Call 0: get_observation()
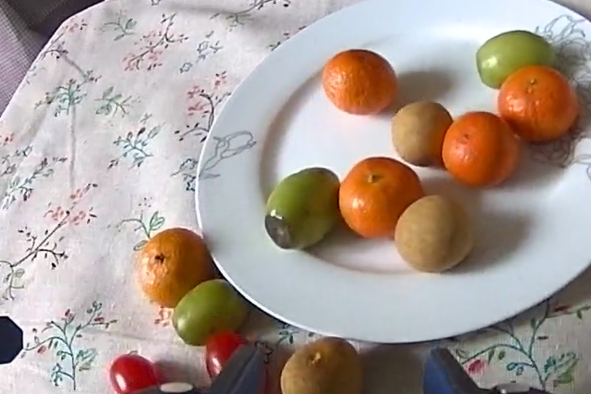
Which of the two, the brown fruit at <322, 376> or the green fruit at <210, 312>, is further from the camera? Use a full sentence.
Ranking the brown fruit at <322, 376> and the green fruit at <210, 312> by depth, the farther comes out as the green fruit.

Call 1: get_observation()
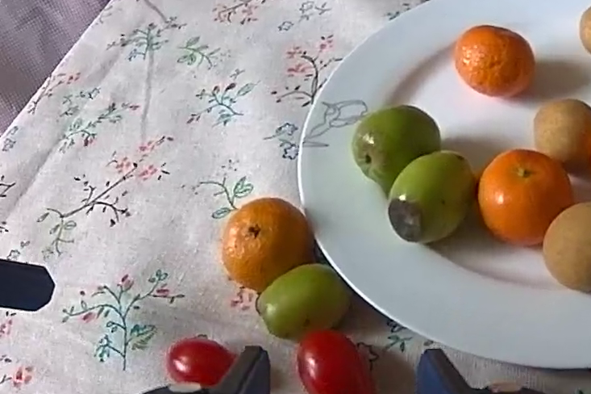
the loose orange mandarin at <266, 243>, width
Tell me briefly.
The loose orange mandarin at <266, 243> is roughly 1.4 inches across.

